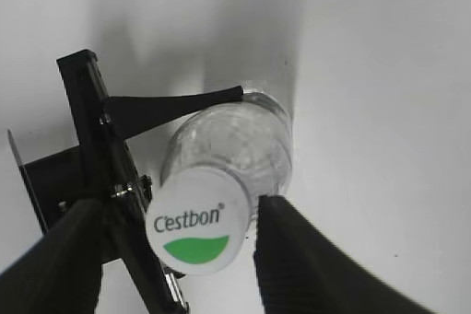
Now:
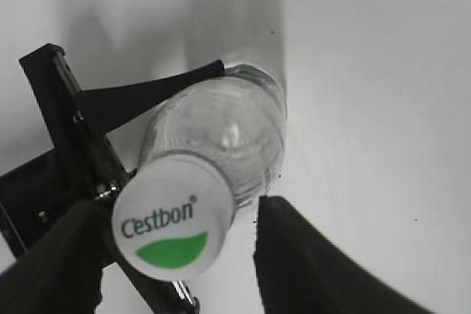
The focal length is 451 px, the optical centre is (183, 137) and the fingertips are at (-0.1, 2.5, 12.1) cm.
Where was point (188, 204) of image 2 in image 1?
[216, 209]
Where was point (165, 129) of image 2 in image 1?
[191, 142]
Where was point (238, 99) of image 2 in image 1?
[255, 124]
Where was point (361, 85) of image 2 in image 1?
[362, 122]
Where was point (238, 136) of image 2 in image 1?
[255, 156]
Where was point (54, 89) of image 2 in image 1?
[84, 92]
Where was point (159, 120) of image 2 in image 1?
[185, 133]
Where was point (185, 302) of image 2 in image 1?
[178, 305]
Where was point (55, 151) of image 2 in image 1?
[80, 148]
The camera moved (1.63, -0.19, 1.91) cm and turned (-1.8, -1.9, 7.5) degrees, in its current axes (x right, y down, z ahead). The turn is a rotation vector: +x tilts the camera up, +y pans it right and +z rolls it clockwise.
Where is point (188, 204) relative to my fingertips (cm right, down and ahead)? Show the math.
Same point in image 1: (216, 209)
Lens distortion: small
With the camera's turn undone = (216, 209) rotated by (1.8, 1.9, -7.5) degrees = (239, 189)
Shift in x = 239 - 188 = 51 px
Pixels from centre = 239 - 183 = 56 px
Depth = (focal length · move right - pixels from centre · move ahead) / shift = (451 · 1.63 - 56 · 1.91) / 51 = (735.13 - 106.96) / 51 = 628.17 / 51 = 12.3 cm
Right of the camera = (x - centre x) · depth / focal length = (188 - 183) · 12.3 / 451 = 0.1 cm
Down from the camera = (y - centre y) · depth / focal length = (204 - 137) · 12.3 / 451 = 1.8 cm
Offset = (right, down, depth) - fingertips = (0.1, 1.8, 12.3) - (-0.1, 2.5, 12.1) = (0.2, -0.7, 0.2) cm
Is that point where the fingertips would close? yes
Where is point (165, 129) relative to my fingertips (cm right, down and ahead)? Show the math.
Same point in image 1: (191, 142)
Lens distortion: small
With the camera's turn undone = (191, 142) rotated by (1.8, 1.9, -7.5) degrees = (206, 126)
Shift in x = 206 - 165 = 41 px
Pixels from centre = 206 - 183 = 23 px
Depth = (focal length · move right - pixels from centre · move ahead) / shift = (451 · 1.63 - 23 · 1.91) / 41 = (735.13 - 43.93) / 41 = 691.2 / 41 = 16.9 cm
Right of the camera = (x - centre x) · depth / focal length = (165 - 183) · 16.9 / 451 = -0.7 cm
Down from the camera = (y - centre y) · depth / focal length = (129 - 137) · 16.9 / 451 = -0.3 cm
Offset = (right, down, depth) - fingertips = (-0.7, -0.3, 16.9) - (-0.1, 2.5, 12.1) = (-0.6, -2.8, 4.8) cm
Is that point where the fingertips would close? no
